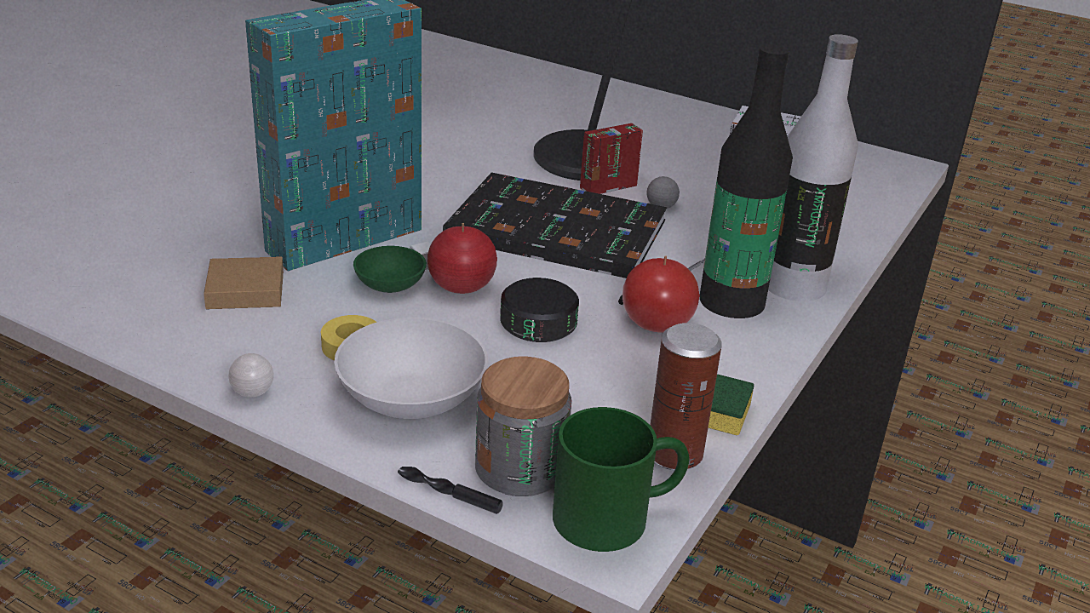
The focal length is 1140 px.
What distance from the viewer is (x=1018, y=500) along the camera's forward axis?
222.8 centimetres

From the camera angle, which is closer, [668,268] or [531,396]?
[531,396]

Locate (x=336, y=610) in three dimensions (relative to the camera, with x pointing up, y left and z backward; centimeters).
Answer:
(-50.3, 34.4, -189.3)

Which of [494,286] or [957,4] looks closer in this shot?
[494,286]

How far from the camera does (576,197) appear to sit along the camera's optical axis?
1.485 m

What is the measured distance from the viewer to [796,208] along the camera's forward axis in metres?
1.274

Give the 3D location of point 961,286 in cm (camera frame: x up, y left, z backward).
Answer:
(5.1, -106.6, -292.7)

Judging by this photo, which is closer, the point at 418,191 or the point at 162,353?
the point at 162,353

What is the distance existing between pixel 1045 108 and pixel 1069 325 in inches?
60.01

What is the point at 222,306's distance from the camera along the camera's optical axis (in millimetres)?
1246

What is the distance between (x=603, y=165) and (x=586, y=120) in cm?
25.5

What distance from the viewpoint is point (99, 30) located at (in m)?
1.967

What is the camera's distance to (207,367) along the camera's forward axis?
45.47 inches

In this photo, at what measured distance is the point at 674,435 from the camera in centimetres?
103.3

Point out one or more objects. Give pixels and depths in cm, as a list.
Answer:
- bottle (749, 198): 121.1 cm
- can (539, 309): 121.7 cm

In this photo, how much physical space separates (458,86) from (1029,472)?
1.388m

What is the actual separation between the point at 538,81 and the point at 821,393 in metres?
0.719

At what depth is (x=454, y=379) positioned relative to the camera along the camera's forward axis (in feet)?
3.763
